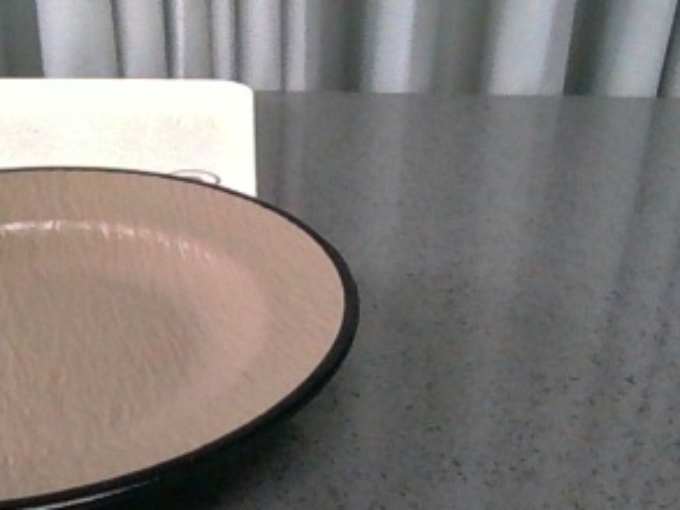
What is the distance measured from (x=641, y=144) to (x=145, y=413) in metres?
0.468

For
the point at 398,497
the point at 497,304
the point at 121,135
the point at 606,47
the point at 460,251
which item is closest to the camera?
the point at 398,497

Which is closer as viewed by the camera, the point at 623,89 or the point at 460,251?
the point at 460,251

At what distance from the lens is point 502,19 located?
74.0cm

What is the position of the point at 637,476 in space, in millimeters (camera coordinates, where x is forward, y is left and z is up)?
(306, -97, -73)

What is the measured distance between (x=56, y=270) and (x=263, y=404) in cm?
14.9

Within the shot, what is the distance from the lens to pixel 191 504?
0.275 metres

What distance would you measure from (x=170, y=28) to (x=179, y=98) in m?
0.070

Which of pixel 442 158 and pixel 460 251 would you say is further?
pixel 442 158

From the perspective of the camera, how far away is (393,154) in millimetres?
607

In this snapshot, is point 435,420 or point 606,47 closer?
point 435,420

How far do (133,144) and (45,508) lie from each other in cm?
41.3

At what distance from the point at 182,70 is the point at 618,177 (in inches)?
13.05

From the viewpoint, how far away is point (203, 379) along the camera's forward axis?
0.298 metres

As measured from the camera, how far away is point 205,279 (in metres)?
0.349

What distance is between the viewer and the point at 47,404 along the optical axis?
11.18 inches

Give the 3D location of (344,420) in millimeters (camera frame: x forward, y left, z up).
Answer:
(323, -1, -59)

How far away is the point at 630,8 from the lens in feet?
2.411

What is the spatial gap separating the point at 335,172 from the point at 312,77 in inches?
7.31

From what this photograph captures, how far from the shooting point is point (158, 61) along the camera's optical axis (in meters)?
0.718

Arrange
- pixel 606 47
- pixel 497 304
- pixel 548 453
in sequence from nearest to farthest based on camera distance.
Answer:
pixel 548 453 < pixel 497 304 < pixel 606 47

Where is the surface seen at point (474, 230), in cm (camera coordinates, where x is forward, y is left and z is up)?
(49.3, -6.9, 1.2)

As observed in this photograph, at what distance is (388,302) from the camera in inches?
16.16
